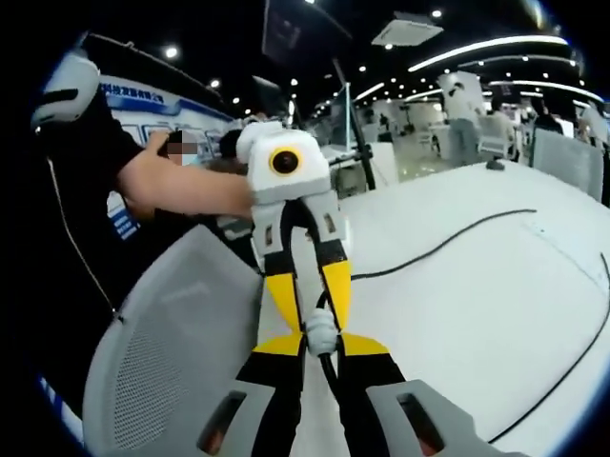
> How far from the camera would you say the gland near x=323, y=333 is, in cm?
10.9 cm
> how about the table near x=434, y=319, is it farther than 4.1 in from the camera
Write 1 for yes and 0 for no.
1
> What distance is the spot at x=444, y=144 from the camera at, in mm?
2919 mm
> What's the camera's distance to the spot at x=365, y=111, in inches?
170.5 in
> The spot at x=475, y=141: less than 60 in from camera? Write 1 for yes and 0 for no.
0
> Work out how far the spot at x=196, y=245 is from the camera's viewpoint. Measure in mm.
325 mm
